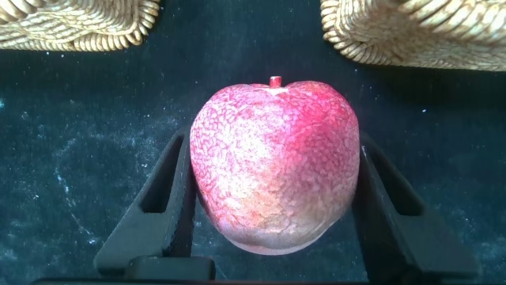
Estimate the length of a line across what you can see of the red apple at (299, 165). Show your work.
Real size ≈ 6.2 cm
Endpoints: (192, 165), (358, 165)
Apparent size = 358 - 192 = 166 px
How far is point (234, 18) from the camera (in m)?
0.124
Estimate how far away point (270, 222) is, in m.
0.084
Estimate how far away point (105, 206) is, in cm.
14.9
